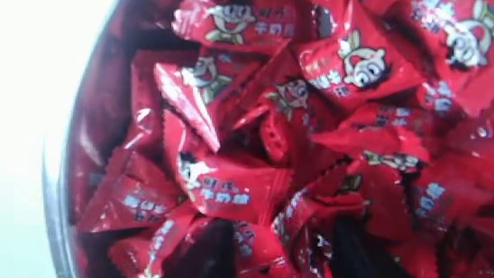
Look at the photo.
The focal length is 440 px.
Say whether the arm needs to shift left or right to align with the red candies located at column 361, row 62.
Confirmed: right.

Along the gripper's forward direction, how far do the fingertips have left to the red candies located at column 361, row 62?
0.011 metres from the fingertips.

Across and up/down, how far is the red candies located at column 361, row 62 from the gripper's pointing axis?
It's 0.020 metres to the right and 0.049 metres up in the gripper's frame.

